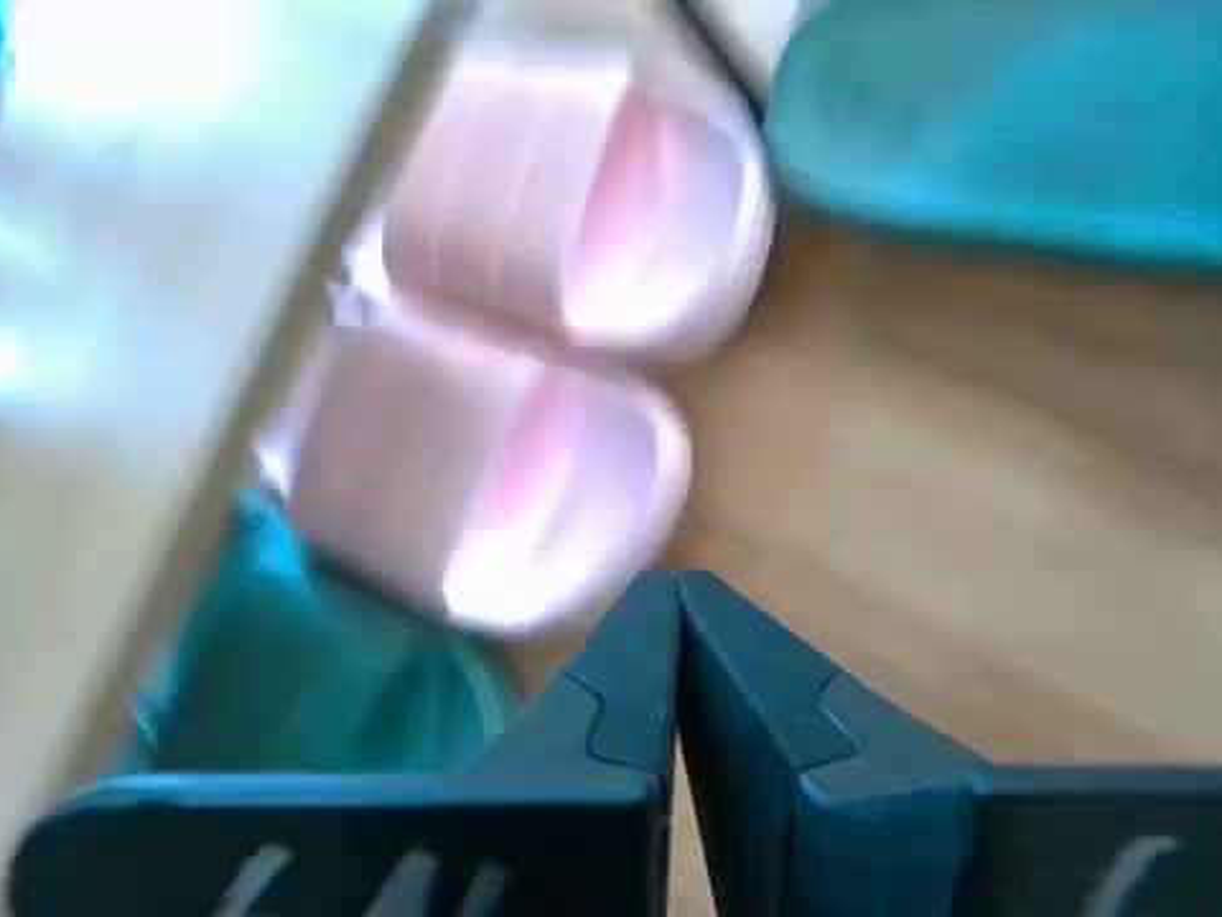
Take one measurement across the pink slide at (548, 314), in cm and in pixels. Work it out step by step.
True size ≈ 19.5 cm
Endpoints: (412, 602), (659, 81)
Size in the image = sqrt((659 - 412)^2 + (602 - 81)^2) = 577 px
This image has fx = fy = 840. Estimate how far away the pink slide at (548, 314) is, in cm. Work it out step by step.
Distance from the camera = focal length * true size / size in the image = 840 * 19.5 / 577 = 28.4 cm
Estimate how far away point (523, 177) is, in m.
0.269
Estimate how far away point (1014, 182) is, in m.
0.218
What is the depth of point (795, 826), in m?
0.060
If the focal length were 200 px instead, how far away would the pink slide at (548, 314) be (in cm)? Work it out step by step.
Distance from the camera = focal length * true size / size in the image = 200 * 19.5 / 577 = 6.8 cm
